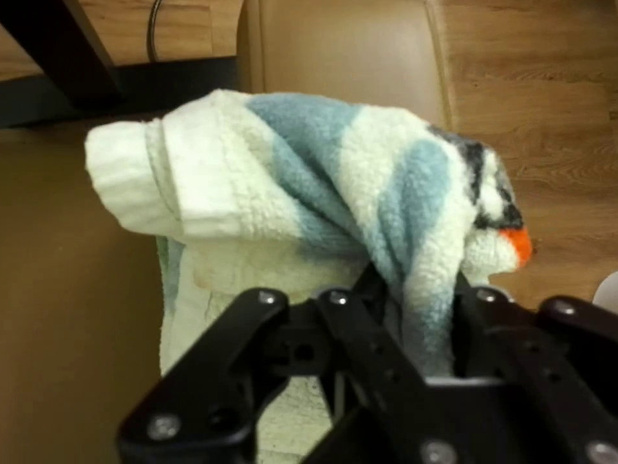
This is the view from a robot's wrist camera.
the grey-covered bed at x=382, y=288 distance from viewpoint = Not in this picture
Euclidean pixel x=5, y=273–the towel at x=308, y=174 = 358 mm
